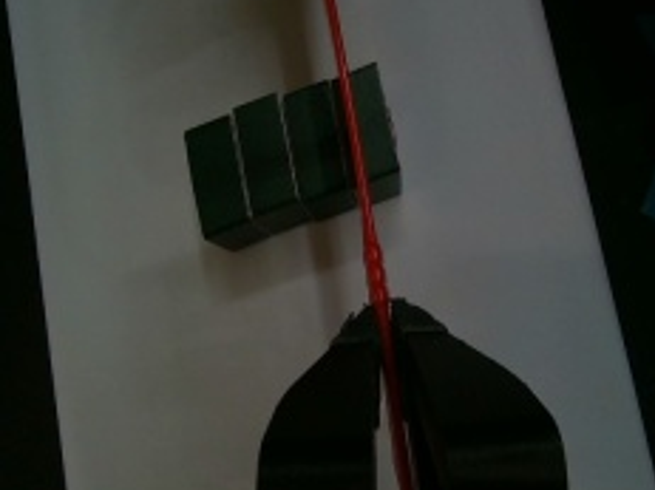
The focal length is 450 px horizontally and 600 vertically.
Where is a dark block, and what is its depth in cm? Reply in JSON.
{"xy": [276, 205], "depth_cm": 16.2}
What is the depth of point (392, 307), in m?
0.122
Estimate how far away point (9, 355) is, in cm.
19.9
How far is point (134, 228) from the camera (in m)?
0.199
